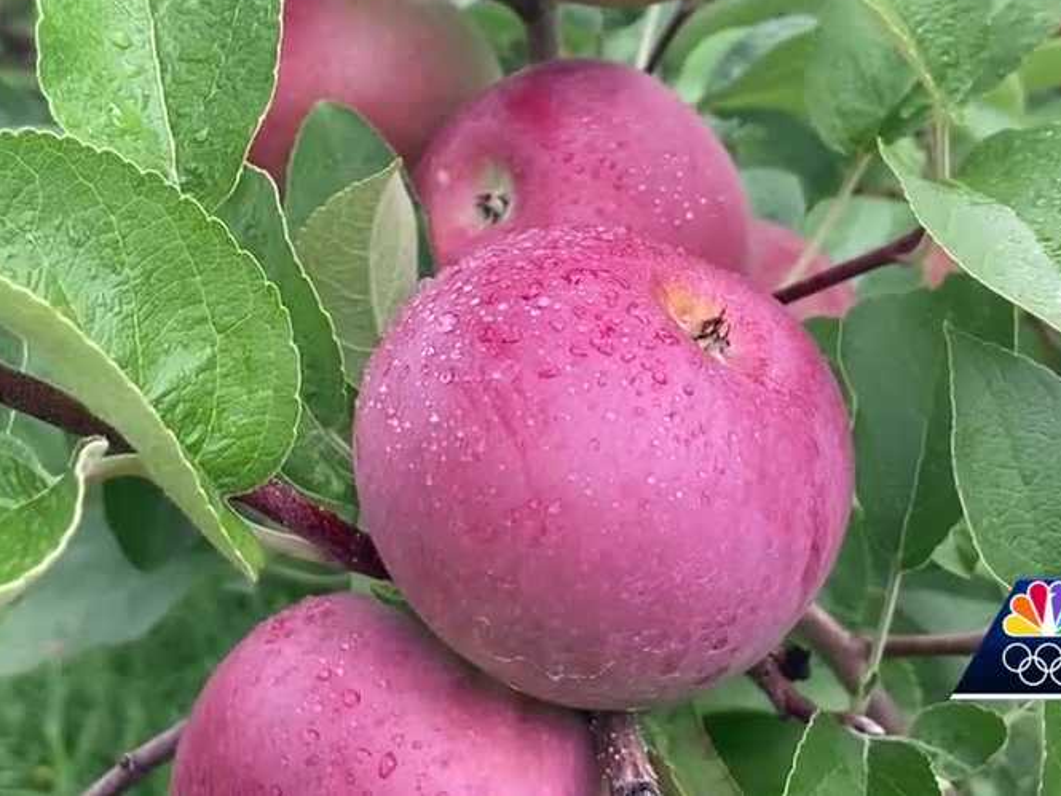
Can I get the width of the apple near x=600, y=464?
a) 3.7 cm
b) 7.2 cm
b
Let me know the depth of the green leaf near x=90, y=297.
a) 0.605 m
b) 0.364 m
b
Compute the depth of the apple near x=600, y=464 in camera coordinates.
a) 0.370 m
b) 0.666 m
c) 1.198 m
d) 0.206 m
a
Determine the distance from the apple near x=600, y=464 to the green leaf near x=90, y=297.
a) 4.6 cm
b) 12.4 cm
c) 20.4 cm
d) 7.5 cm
d
